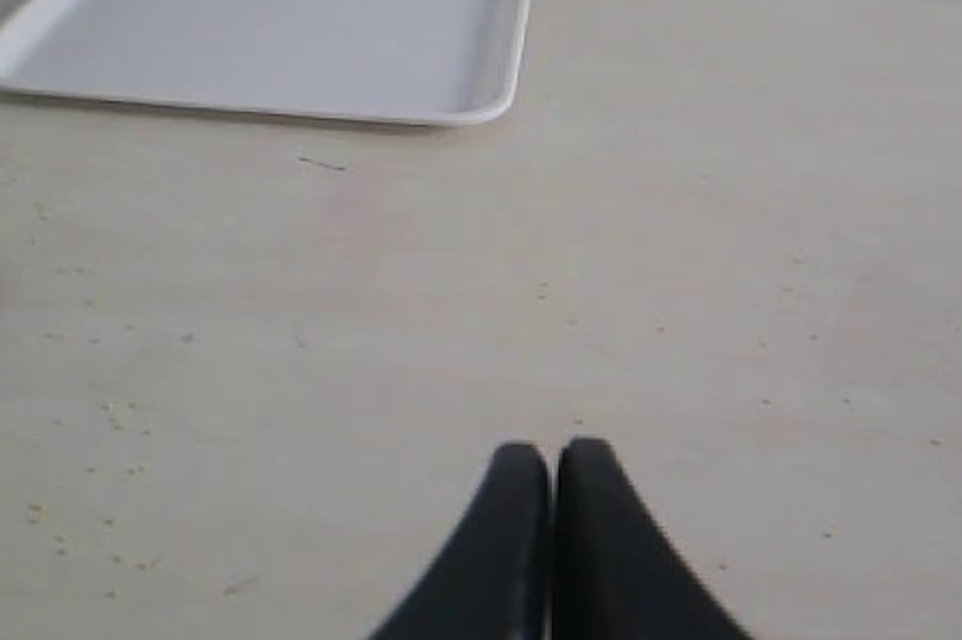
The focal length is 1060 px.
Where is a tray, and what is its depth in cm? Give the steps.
Location: (181, 20)
Opposite edges: (22, 5), (521, 48)
Size in pixels = √((521 − 22)² + (48 − 5)²) = 501 px
Physical size ≈ 26.0 cm
Distance = focal length × physical size / size in pixels = 1060 × 26.0 / 501 = 55.0 cm
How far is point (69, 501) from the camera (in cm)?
32.1
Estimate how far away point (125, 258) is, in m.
0.412
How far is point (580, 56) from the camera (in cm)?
57.0
